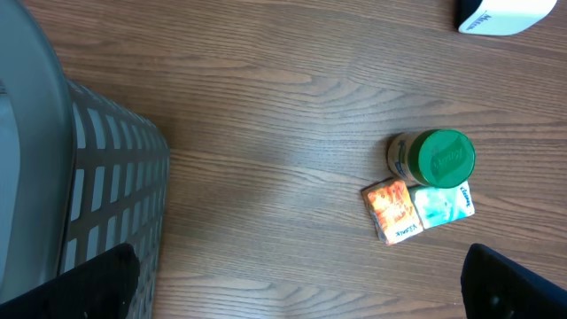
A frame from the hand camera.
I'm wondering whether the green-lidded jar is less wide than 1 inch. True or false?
False.

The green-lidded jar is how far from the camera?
12.2 inches.

